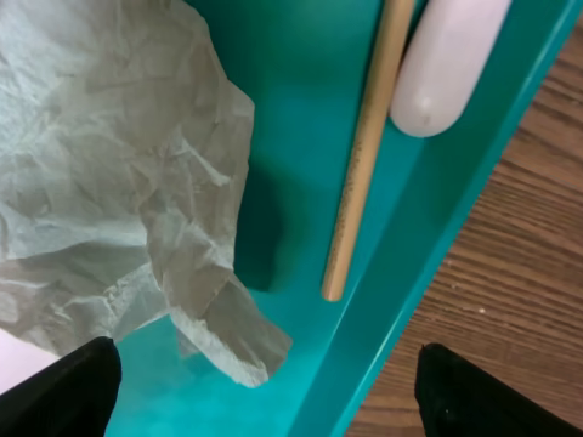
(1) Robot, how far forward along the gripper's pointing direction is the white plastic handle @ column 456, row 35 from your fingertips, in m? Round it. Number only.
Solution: 0.04
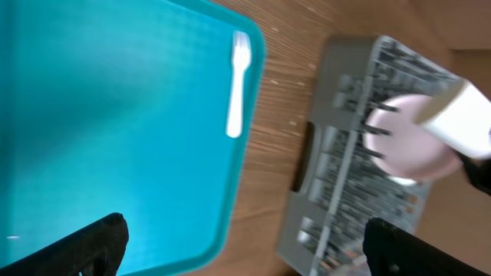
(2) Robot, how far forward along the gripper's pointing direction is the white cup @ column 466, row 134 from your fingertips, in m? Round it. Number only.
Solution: 0.21
